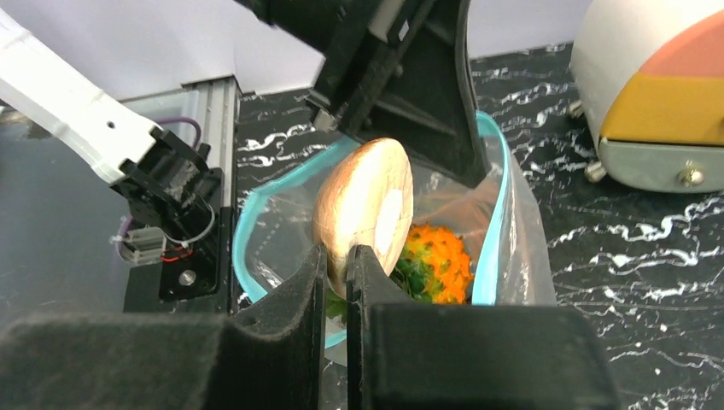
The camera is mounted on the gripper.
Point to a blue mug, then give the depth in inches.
Not found
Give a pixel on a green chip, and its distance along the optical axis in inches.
No green chip in this image
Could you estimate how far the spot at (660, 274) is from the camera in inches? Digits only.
16.3
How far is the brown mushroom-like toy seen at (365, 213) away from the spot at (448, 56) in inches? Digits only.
3.1
